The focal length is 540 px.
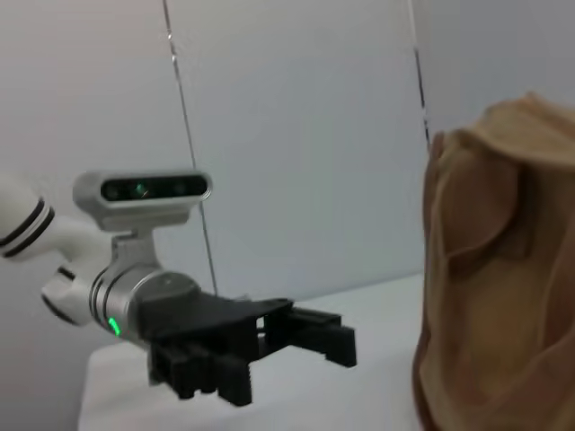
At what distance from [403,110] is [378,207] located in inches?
6.80

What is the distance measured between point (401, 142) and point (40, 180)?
574 mm

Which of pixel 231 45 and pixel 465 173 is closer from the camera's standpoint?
pixel 465 173

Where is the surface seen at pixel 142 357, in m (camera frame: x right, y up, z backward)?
(-0.196, -0.183, -0.711)

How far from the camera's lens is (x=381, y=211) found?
940 millimetres

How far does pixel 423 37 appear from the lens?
929 mm

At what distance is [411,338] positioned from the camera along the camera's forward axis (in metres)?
0.635

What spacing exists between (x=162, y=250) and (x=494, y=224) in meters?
0.614

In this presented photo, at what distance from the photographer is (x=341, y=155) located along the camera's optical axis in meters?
0.912

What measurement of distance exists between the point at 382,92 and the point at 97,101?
456mm

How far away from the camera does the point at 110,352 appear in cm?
75.9

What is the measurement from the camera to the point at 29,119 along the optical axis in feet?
2.537

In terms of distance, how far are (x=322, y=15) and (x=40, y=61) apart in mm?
431

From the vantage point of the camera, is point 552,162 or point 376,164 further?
point 376,164

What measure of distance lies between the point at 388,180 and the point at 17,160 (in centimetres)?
57.7

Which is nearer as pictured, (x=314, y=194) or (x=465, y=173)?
(x=465, y=173)

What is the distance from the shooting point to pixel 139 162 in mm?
820

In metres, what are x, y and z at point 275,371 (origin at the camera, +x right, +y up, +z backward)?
(-0.020, -0.168, -0.593)

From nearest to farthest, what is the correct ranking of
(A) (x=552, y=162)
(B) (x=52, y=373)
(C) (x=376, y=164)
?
(A) (x=552, y=162) → (B) (x=52, y=373) → (C) (x=376, y=164)

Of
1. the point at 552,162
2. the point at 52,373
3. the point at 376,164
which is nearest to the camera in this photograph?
the point at 552,162

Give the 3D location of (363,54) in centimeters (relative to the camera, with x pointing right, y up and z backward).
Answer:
(11.7, 27.1, -91.2)

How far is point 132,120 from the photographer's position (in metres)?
0.814

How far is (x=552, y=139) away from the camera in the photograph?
12.24 inches
